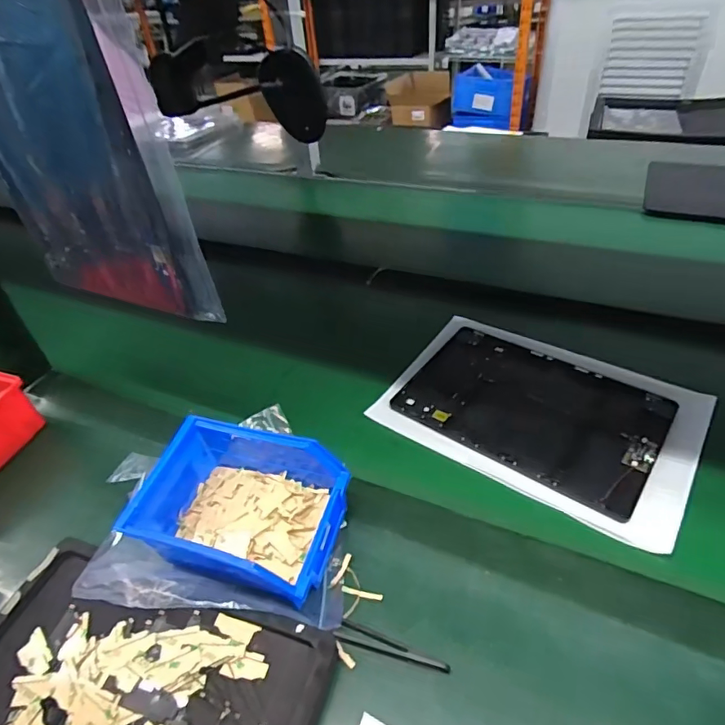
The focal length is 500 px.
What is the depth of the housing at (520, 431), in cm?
49.1
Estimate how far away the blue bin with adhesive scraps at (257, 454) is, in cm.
38.6
